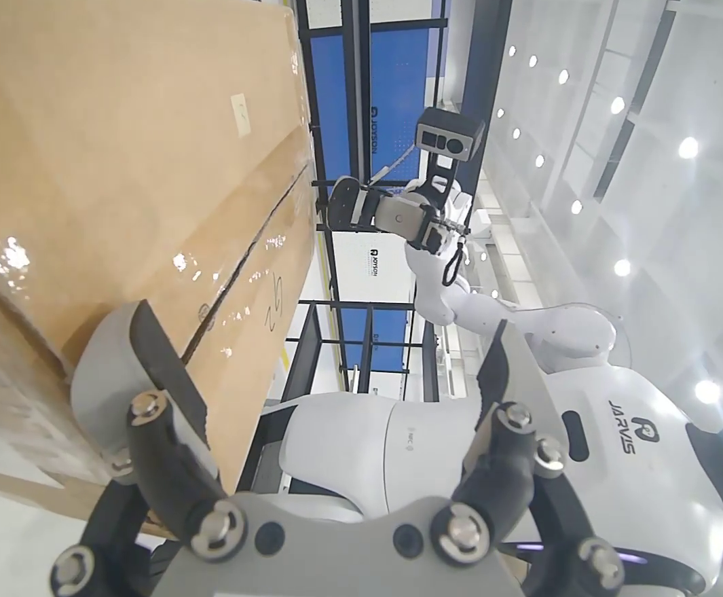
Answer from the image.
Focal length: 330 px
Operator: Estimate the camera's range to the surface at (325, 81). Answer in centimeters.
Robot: 259.1 cm
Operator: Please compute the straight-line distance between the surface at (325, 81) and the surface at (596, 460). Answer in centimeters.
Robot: 298.0 cm
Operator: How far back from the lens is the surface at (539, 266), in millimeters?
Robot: 5043 mm
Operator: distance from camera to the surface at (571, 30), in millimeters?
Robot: 4382 mm
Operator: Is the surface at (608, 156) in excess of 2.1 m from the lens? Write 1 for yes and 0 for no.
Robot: 1
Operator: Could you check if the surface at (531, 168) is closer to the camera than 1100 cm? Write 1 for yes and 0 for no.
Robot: 1
